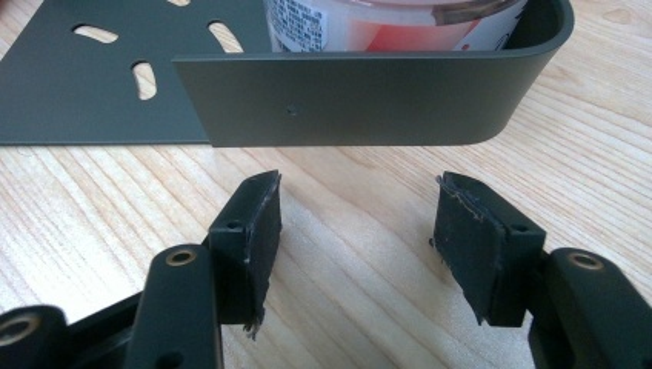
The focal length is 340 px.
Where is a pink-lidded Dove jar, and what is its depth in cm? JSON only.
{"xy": [312, 25], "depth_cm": 9.7}
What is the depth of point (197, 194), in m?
0.117
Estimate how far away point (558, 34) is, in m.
0.095
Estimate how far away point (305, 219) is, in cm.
11.2
